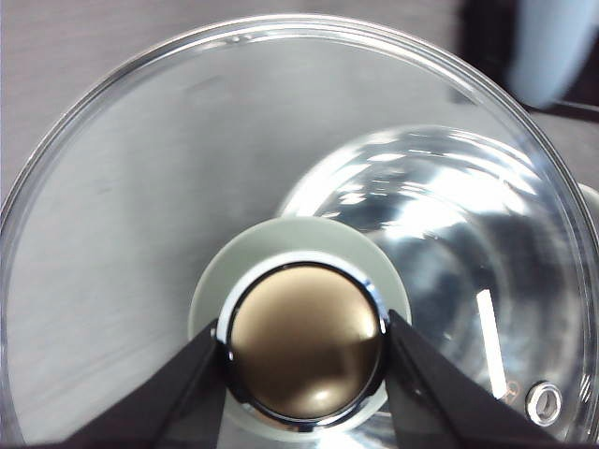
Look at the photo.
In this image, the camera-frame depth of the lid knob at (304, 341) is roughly 10.6 cm.
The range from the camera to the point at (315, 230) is 13.5 cm.
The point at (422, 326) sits 30.8 cm from the camera.
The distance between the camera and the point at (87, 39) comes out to 45.2 cm.
